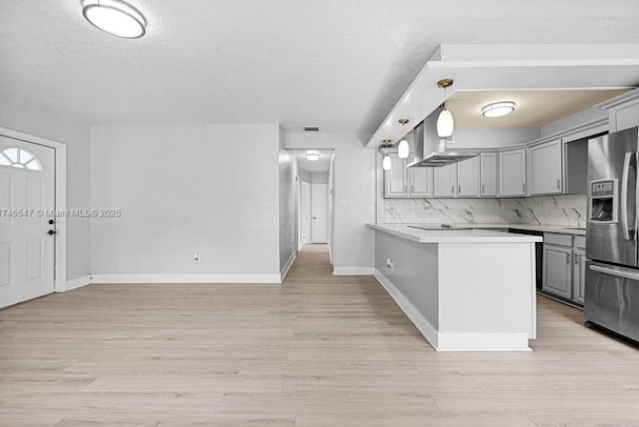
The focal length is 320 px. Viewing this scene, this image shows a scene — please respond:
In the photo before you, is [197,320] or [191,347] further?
[197,320]

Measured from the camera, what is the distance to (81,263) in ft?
15.5

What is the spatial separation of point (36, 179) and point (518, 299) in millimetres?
5471

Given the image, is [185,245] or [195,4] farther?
[185,245]

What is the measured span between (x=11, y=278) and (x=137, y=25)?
11.4 feet

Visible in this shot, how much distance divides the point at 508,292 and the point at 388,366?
1116mm

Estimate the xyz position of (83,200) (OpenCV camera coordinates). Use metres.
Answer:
(-3.53, -0.20, 4.76)

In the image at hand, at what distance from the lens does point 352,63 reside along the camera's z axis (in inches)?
112

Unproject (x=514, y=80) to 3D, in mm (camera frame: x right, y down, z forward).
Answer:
(1691, -1156, 2745)

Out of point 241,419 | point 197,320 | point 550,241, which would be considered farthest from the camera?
point 550,241

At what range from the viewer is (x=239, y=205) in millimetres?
4905

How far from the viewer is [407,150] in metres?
3.83

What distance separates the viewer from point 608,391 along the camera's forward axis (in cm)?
188

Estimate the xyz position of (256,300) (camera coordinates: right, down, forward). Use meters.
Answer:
(-0.77, 1.06, 3.87)

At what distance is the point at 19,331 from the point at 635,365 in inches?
194

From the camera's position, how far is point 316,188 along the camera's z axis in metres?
11.1

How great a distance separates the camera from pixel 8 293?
145 inches

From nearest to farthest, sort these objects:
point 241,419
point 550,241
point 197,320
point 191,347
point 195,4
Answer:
point 241,419, point 195,4, point 191,347, point 197,320, point 550,241

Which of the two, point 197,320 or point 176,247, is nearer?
point 197,320

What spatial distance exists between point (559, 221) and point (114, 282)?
674cm

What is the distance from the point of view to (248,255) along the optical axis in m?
4.89

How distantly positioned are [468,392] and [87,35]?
362cm

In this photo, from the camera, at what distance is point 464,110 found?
14.3 feet
